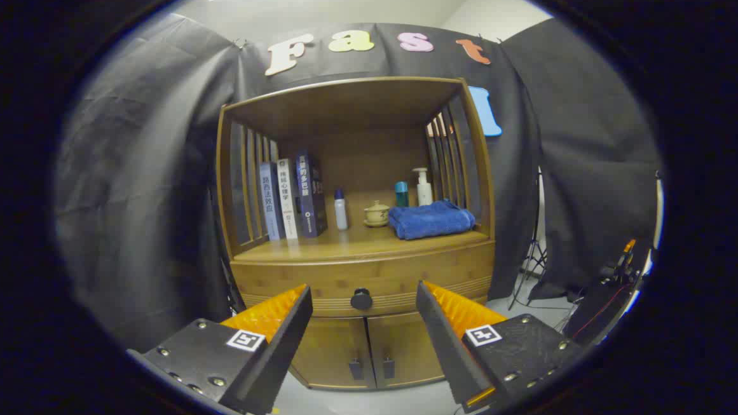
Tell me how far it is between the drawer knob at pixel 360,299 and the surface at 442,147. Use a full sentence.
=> The segment joining the drawer knob at pixel 360,299 and the surface at 442,147 has a length of 0.518 m.
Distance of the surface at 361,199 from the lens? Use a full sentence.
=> The surface at 361,199 lies at roughly 0.710 m from the camera.
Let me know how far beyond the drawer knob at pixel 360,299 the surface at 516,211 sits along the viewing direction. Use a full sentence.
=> The camera's distance to the surface at 516,211 is greater than its distance to the drawer knob at pixel 360,299 by 0.508 m.
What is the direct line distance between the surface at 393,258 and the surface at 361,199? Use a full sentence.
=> The surface at 361,199 lies at a distance from the surface at 393,258 of about 0.392 m.
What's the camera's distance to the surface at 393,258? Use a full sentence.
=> The camera sees the surface at 393,258 at a depth of 0.349 m.
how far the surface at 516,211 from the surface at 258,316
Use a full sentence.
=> The 3D distance between the surface at 516,211 and the surface at 258,316 comes to 1.070 m.
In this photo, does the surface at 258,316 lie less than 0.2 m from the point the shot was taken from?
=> Yes
